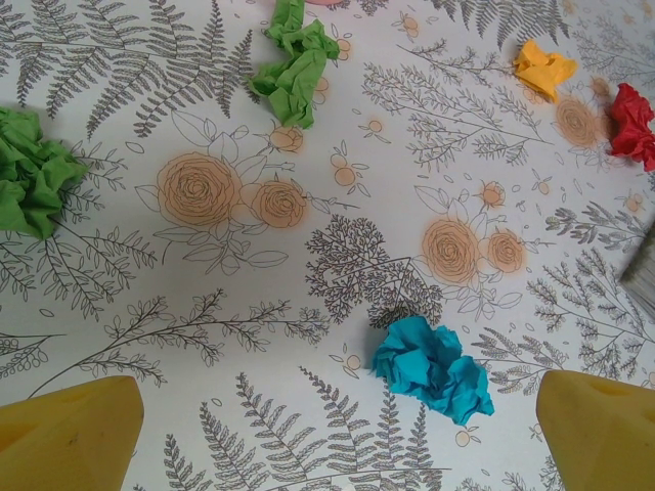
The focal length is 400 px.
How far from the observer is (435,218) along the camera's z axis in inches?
9.54

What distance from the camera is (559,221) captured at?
27.7 centimetres

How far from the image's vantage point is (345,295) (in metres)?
0.210

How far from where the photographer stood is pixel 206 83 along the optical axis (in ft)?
0.705

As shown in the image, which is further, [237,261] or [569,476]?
[237,261]

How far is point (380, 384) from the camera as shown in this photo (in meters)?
0.204

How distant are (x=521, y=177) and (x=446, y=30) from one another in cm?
12.1

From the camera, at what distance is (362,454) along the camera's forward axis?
192mm

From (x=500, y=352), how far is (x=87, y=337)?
0.704ft

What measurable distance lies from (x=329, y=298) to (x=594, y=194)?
8.97 inches

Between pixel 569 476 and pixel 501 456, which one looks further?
pixel 501 456

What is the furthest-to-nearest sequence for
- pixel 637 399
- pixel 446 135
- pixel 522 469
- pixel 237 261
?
1. pixel 446 135
2. pixel 522 469
3. pixel 237 261
4. pixel 637 399

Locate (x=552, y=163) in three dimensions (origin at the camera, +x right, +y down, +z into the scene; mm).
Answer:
(162, -61, 290)

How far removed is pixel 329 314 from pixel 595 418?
0.142 m

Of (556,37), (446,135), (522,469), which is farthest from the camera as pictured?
(556,37)

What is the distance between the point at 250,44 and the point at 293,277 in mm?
139

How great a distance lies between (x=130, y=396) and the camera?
0.297 ft

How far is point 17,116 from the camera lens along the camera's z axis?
0.163 metres

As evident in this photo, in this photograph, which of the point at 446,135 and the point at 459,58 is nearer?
the point at 446,135

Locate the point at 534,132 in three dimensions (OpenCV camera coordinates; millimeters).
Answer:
(151, -84, 293)

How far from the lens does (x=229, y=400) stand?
0.179 m

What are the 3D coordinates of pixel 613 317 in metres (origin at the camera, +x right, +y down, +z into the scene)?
(0.194, 0.049, 0.271)

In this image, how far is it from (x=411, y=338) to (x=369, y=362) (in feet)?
0.082
